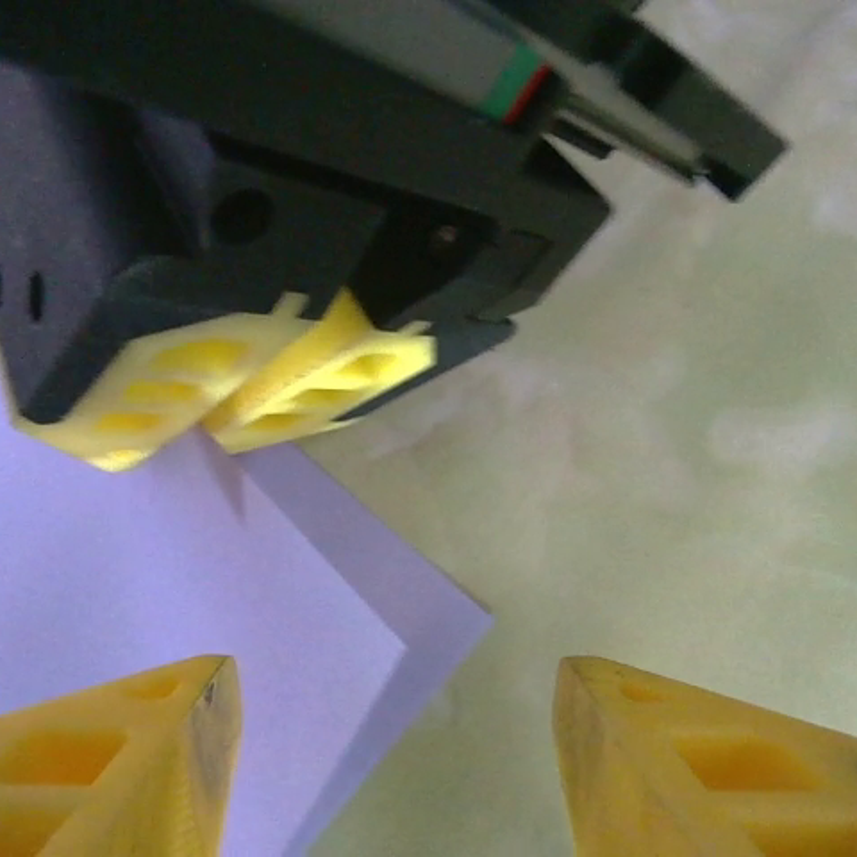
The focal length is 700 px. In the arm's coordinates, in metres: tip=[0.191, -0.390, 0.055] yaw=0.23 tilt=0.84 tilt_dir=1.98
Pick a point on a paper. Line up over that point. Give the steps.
Paper: pixel (0, 575)
Spot straight below the gripper: (436, 649)
Offset right in the image ≈ -0.098 m
Offset up in the image ≈ 0.015 m
Image right, in the arm's axes = (cos(yaw), sin(yaw)) = (cos(0.23), sin(0.23)) = (0.974, 0.228)
Image up, in the arm's axes = (-sin(yaw), cos(yaw)) = (-0.228, 0.974)
Move = offset right × image right + offset up × image up = -0.098 × (0.974, 0.228) + 0.015 × (-0.228, 0.974) = (-0.099, -0.008) m
Target = tip + move = (0.191, -0.390) + (-0.099, -0.008) = (0.092, -0.398) m
Distance to move = √((-0.099)² + (-0.008)²) = 0.099 m
Lined up before moving (within 0.02 m)? 0.099 ≥ 0.02, so no
